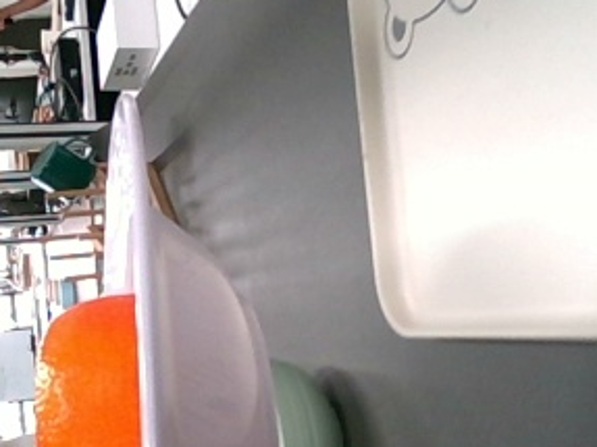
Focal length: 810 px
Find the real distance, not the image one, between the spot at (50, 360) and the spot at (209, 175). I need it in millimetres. 687 millimetres
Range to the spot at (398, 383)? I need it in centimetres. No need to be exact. 49 centimetres
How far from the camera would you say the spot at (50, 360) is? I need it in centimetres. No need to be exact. 21 centimetres
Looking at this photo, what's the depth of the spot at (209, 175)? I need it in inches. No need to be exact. 35 inches
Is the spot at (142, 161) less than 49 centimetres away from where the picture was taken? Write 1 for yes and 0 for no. 1
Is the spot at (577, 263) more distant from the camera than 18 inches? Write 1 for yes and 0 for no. 0
